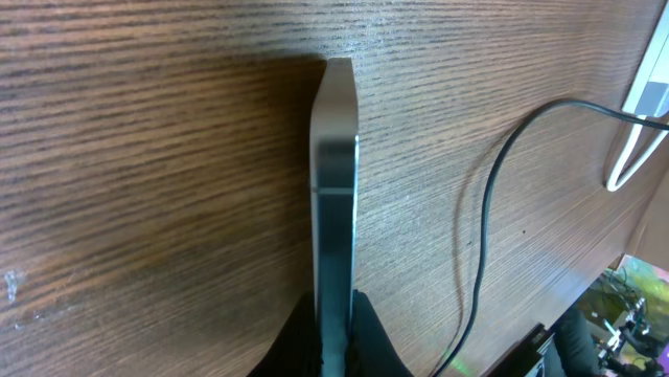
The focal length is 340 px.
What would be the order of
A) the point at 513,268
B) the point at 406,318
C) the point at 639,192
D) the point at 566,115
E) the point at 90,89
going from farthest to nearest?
1. the point at 639,192
2. the point at 513,268
3. the point at 566,115
4. the point at 406,318
5. the point at 90,89

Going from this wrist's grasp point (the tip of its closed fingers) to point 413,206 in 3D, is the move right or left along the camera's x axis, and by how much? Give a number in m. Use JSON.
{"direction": "right", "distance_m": 0.041}

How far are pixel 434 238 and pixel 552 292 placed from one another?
0.359 meters

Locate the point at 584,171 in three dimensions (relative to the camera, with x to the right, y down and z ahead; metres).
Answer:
(0.241, -0.018, 0.324)

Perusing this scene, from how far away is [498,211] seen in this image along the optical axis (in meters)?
0.239

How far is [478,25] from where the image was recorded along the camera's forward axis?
15.0 centimetres

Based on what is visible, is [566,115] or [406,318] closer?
[406,318]

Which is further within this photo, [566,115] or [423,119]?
[566,115]

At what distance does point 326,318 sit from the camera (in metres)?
0.073

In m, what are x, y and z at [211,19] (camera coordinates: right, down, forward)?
(-0.032, -0.044, 0.087)

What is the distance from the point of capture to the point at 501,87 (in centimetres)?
18.1

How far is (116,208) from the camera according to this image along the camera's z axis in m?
0.091

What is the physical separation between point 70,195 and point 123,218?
0.014 m

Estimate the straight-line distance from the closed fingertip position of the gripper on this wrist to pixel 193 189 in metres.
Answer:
0.054

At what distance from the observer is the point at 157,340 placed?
11.4 centimetres

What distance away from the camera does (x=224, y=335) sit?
0.430 feet

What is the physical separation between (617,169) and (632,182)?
0.607 ft

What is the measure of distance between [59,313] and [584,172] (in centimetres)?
39.8

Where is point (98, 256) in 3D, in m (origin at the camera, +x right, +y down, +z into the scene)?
(-0.065, 0.018, 0.093)

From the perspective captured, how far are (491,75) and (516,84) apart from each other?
0.093 ft

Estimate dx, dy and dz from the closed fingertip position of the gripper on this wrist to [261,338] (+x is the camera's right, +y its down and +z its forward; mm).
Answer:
(-30, 30, 49)

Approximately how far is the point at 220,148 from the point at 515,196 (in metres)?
0.224

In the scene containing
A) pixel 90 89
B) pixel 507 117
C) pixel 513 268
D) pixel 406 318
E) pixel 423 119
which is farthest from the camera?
pixel 513 268

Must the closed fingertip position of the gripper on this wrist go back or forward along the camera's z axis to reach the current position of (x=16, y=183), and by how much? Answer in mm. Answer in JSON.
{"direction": "back", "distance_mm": 19}

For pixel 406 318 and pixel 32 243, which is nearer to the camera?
pixel 32 243

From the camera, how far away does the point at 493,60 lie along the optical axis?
167 millimetres

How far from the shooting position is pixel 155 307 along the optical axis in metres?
0.109
